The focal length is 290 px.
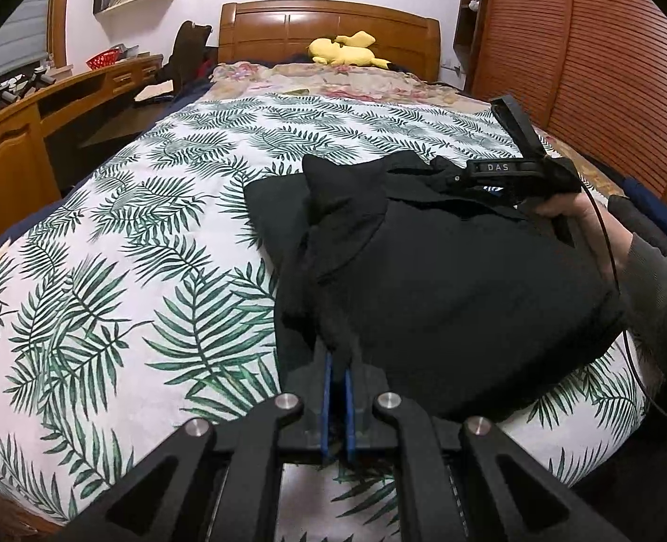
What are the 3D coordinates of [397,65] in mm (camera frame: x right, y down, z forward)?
(383, -1241, 1396)

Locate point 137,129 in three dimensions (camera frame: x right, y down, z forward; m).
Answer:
(-0.783, -0.564, 0.857)

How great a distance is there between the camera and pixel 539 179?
0.729ft

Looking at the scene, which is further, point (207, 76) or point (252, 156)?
point (207, 76)

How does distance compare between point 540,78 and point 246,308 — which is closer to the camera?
point 246,308

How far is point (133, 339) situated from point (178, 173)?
0.307 metres

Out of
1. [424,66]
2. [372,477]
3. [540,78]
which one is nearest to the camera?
[372,477]

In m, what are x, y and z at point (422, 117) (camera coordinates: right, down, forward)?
(0.261, -0.453, 0.739)

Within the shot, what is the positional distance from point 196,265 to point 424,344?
7.85 inches

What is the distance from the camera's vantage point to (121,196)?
32.8cm

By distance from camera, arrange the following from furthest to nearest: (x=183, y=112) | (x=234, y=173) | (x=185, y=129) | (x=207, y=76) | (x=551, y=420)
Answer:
(x=207, y=76)
(x=183, y=112)
(x=185, y=129)
(x=234, y=173)
(x=551, y=420)

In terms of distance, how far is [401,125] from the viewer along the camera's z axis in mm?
651

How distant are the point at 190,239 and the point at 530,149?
361 millimetres

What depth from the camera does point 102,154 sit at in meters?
0.858

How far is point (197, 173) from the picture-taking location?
14.81 inches

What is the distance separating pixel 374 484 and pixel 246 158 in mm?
434

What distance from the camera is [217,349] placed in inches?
6.74

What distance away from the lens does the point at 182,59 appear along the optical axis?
0.857 meters

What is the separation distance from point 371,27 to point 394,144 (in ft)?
5.194

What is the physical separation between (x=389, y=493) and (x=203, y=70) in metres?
1.735

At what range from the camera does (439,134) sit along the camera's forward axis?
63.5 cm

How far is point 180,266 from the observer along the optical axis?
233mm
